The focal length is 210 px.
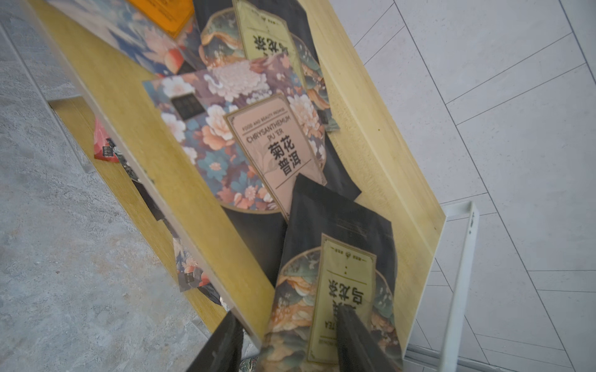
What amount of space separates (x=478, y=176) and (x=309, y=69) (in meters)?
0.381

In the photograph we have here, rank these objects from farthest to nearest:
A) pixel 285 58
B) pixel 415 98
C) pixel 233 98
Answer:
pixel 415 98, pixel 285 58, pixel 233 98

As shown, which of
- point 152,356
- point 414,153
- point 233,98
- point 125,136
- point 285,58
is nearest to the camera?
point 125,136

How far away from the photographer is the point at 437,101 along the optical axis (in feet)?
1.143

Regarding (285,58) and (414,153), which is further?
(414,153)

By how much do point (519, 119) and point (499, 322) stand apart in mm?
384

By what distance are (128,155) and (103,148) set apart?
193 millimetres

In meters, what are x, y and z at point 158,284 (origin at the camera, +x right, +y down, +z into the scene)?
(-0.213, 0.133, 0.342)

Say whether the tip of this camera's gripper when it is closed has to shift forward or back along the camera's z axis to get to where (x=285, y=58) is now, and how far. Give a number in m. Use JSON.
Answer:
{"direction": "forward", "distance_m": 0.026}

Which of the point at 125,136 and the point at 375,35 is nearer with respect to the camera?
the point at 125,136

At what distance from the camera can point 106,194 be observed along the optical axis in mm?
338

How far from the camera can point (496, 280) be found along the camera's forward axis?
40.0cm

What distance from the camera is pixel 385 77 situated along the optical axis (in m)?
0.383

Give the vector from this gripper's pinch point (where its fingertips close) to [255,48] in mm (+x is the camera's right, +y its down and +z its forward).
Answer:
(-18, -122, 13)

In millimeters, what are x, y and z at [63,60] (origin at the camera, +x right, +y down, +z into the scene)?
(-72, -41, 67)

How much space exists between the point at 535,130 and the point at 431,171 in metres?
0.135

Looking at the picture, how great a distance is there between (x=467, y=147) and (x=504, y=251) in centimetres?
19.1

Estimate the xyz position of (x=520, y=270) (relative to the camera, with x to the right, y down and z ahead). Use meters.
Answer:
(0.412, 0.121, 0.369)

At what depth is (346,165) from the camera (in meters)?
0.135

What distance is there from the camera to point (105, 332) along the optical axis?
0.295m

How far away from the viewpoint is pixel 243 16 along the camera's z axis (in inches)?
4.26

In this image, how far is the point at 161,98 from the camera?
0.079m

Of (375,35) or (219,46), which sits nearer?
(219,46)

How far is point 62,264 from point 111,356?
0.454ft

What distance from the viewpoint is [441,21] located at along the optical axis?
306mm

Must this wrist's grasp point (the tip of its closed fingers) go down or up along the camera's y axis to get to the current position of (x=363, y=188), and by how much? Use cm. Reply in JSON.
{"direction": "up", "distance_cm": 5.6}

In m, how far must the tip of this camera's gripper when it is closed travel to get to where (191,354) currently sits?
0.348
